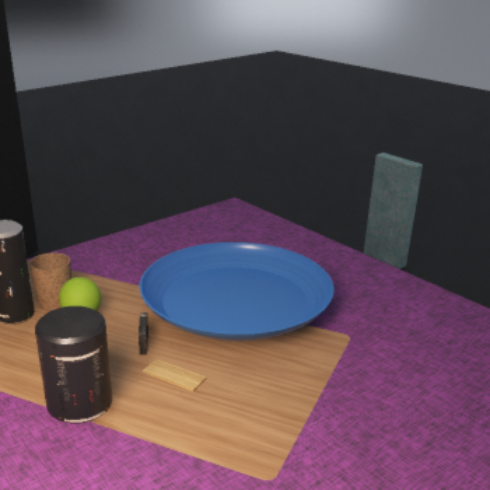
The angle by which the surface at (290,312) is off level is 0°.
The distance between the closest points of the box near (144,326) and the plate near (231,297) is 8 mm.
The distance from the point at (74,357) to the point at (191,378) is 165 mm.
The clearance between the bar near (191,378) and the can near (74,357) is 54 mm.
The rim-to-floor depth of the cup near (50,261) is 58 mm.
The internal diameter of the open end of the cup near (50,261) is 52 mm.
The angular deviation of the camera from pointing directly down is 65°.
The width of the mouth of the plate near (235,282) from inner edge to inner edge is 263 mm.
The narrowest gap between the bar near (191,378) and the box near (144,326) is 18 mm.
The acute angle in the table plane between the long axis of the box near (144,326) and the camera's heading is 6°.
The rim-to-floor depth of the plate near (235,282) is 28 mm.
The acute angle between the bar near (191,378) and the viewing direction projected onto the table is 62°.
